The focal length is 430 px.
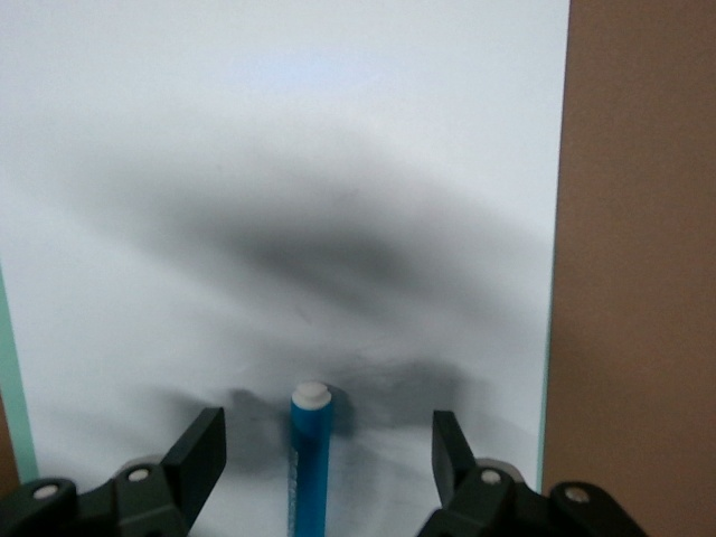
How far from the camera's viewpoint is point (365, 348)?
172mm

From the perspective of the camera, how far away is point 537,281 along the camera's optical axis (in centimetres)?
16.8

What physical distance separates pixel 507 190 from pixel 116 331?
0.160 meters

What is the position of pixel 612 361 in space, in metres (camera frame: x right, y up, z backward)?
(0.103, -0.037, -0.176)

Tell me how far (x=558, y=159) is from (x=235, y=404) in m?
0.158

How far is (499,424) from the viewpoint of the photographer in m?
0.179

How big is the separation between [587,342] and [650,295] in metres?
0.030

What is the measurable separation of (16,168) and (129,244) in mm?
48

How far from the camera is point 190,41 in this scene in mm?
150

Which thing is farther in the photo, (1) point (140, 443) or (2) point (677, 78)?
(1) point (140, 443)

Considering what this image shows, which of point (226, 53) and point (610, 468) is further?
point (610, 468)

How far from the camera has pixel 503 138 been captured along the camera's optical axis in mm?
157

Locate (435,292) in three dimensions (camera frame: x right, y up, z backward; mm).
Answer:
(29, -9, -168)

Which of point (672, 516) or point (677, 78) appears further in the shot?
point (672, 516)

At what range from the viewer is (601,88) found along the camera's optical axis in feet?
0.510

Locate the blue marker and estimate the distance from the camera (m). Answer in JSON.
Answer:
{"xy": [310, 465], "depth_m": 0.171}

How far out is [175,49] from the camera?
0.150 metres

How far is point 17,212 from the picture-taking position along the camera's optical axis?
0.526 feet
